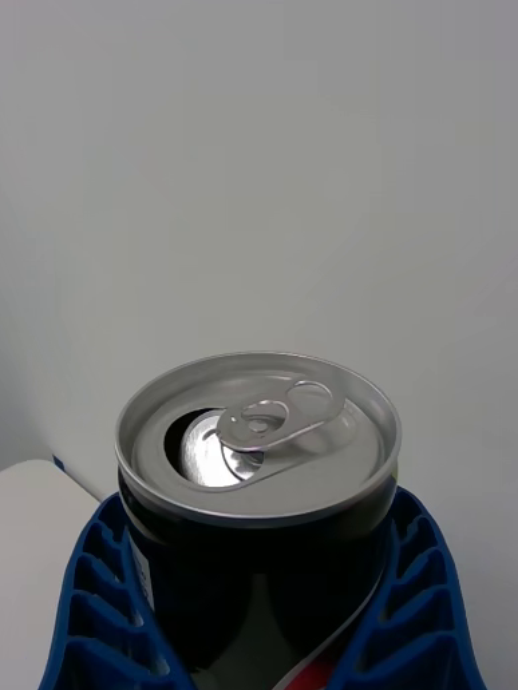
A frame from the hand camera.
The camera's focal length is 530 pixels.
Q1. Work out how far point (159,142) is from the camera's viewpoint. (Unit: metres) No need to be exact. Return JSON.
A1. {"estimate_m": 0.35}

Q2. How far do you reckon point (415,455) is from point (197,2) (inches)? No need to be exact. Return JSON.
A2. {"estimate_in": 11}

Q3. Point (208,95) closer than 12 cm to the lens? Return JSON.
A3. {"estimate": false}

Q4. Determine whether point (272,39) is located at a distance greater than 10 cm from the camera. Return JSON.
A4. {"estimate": true}

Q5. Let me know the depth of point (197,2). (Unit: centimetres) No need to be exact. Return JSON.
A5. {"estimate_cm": 29}

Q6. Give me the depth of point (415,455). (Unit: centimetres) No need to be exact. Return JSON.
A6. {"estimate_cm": 30}

